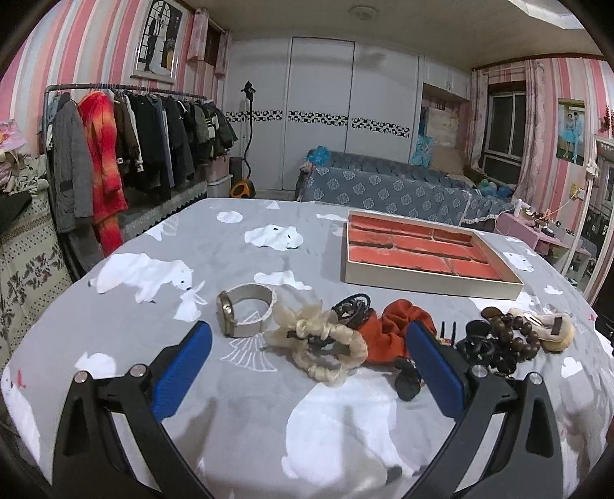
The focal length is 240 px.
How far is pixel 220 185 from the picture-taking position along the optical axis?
9.092ft

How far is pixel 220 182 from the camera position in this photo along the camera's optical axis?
2.760 m

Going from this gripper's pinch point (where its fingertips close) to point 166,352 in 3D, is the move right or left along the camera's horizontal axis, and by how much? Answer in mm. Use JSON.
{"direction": "left", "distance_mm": 54}

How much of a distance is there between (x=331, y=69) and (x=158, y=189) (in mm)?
2897

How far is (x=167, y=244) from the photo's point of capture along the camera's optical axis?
0.374m

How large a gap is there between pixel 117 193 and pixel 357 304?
127.4cm

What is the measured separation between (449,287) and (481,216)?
5.871 feet

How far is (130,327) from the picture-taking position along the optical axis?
0.670 feet

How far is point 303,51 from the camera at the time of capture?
2.541 m

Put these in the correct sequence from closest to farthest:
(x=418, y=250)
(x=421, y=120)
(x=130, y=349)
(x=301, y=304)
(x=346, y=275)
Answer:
1. (x=130, y=349)
2. (x=301, y=304)
3. (x=346, y=275)
4. (x=418, y=250)
5. (x=421, y=120)

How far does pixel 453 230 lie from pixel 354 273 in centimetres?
34.9

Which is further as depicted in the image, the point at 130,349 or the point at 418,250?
the point at 418,250

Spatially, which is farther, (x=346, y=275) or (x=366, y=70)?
(x=366, y=70)

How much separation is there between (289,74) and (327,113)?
85.1cm

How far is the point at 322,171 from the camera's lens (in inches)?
59.52

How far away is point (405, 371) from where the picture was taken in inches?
6.83

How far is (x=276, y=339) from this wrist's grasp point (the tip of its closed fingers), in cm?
9.4

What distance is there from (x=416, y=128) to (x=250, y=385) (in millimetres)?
3862

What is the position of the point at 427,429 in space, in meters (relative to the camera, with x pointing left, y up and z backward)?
(-0.100, -0.148, -0.137)

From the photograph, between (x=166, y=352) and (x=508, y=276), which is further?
(x=508, y=276)

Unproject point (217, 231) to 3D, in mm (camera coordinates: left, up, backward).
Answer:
(177, 41, -440)

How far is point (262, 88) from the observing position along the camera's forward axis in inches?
112.56

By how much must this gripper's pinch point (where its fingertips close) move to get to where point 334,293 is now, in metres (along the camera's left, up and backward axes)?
(-0.036, -0.019, -0.177)

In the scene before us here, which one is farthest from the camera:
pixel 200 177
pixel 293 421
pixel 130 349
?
pixel 200 177

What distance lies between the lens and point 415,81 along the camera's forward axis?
2612 mm

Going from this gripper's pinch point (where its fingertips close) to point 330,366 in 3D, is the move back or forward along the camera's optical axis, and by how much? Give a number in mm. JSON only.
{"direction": "forward", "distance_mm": 61}

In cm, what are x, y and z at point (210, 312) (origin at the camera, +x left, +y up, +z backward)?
(11.3, -7.0, -25.2)
